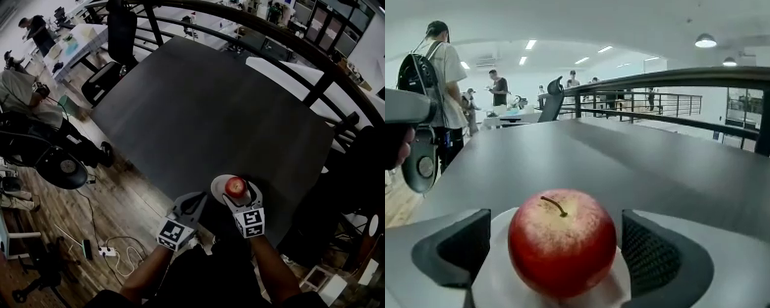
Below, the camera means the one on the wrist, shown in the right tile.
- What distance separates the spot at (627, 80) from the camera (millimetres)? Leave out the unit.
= 828
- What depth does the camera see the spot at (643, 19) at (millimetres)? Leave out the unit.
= 2746
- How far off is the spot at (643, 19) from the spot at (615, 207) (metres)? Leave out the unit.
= 4.517
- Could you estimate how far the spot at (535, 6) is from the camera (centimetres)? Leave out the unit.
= 193.3
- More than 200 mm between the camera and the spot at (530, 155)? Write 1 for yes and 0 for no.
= 1
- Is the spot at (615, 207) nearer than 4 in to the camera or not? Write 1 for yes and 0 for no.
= 0
